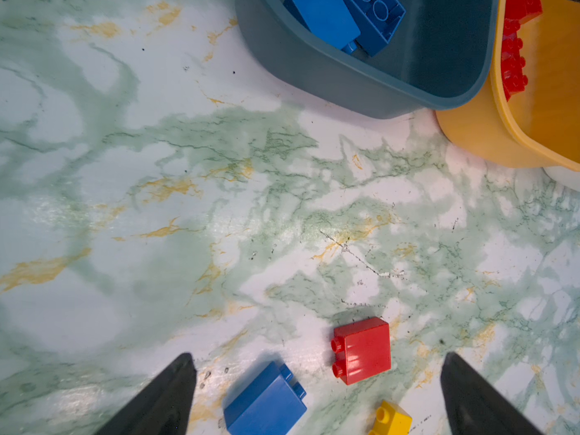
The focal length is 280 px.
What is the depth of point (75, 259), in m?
0.139
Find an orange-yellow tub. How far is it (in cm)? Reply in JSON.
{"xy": [545, 128], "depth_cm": 28.6}
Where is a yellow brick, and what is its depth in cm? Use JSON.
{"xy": [388, 433], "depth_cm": 20.3}
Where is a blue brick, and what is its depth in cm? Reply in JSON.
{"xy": [267, 407], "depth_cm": 16.6}
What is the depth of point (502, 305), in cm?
28.7
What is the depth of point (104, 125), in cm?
14.4
